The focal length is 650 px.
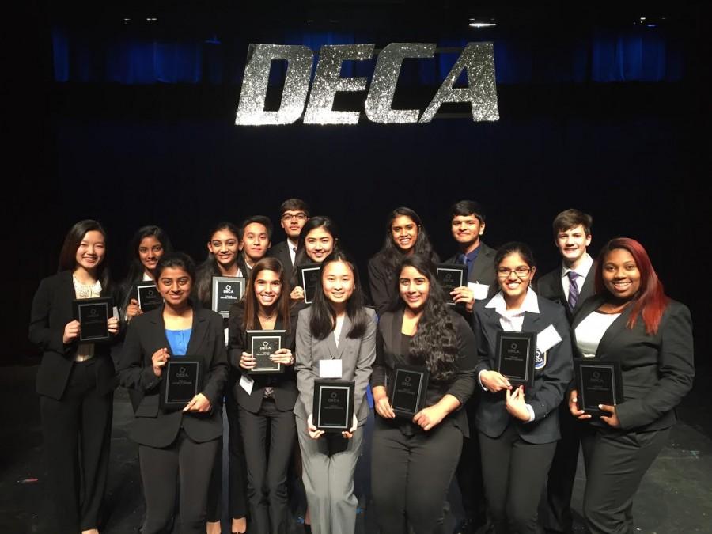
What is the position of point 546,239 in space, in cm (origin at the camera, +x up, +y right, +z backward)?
(32, 221, -751)

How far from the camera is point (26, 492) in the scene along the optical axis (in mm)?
4148

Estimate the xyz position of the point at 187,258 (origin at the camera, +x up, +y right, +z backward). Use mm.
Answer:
(43, -836, -3209)

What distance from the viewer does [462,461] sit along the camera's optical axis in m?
3.63

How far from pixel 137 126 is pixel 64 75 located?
2.87ft

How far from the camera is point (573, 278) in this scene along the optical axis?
12.1 feet

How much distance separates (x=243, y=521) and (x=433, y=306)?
1.69 meters

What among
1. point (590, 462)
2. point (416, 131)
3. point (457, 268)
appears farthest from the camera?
point (416, 131)

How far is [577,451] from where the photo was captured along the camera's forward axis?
3.56m

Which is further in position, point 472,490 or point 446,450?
point 472,490

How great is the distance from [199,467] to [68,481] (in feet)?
3.08

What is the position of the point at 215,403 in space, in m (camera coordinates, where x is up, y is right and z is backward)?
(-0.68, -0.70, -3.19)

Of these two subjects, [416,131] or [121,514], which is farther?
[416,131]

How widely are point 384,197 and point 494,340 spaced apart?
4462mm

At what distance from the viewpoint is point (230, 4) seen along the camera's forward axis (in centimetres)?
648

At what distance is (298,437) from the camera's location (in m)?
3.32

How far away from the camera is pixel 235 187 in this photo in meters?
7.39

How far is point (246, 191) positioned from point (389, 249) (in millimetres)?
3624

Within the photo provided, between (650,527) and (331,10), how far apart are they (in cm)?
521

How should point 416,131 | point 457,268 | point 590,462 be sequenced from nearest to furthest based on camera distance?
point 590,462 < point 457,268 < point 416,131

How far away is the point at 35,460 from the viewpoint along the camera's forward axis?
15.3 feet

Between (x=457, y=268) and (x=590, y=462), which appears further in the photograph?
(x=457, y=268)

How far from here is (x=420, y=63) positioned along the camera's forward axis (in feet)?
21.7
